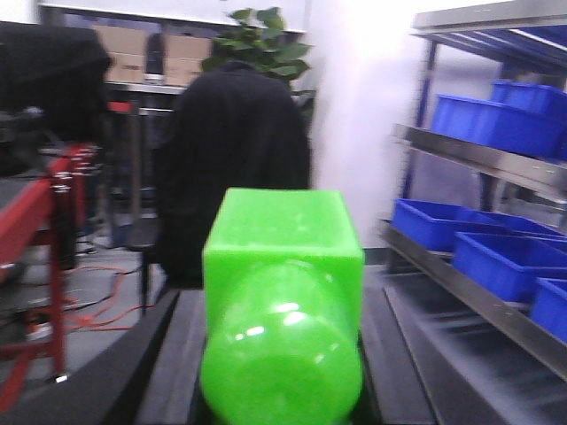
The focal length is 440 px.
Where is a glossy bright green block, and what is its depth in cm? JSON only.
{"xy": [284, 256], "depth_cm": 8.4}
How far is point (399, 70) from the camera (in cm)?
236.7
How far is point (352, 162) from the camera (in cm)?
247.9
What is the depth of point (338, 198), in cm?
11.1
